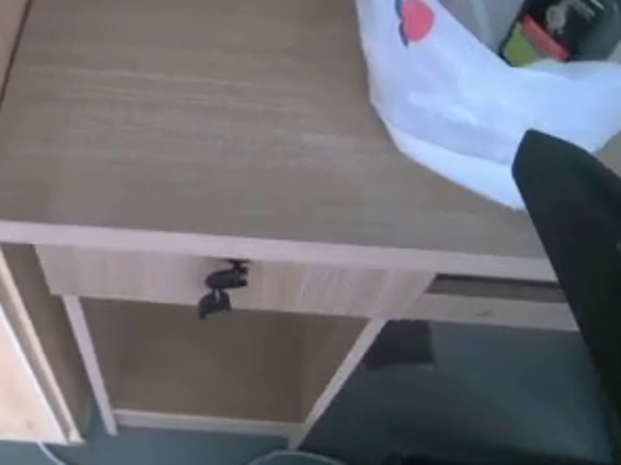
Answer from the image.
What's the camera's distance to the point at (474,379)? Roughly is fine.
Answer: Maybe 1.25 meters.
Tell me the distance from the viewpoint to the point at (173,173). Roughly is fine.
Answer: Close to 0.46 meters.
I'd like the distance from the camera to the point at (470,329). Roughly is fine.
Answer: Roughly 1.29 meters from the viewpoint.
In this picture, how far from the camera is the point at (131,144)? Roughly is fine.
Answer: 0.47 meters or so.
